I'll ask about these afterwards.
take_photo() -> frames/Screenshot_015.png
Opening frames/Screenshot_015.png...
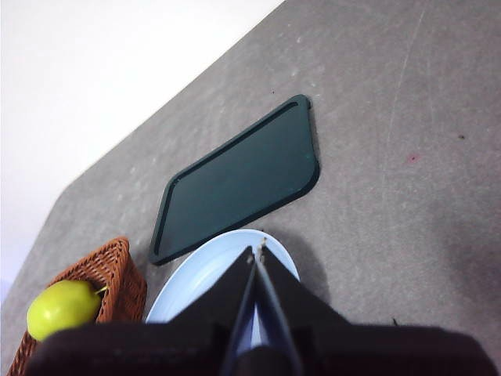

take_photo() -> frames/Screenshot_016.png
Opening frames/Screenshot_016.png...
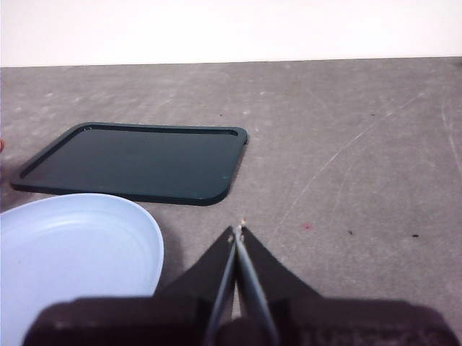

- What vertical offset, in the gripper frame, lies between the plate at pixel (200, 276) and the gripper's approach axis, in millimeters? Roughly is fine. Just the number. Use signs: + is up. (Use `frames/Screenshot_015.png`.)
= -155
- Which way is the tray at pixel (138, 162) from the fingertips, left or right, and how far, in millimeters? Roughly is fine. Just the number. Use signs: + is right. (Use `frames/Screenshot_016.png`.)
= -120
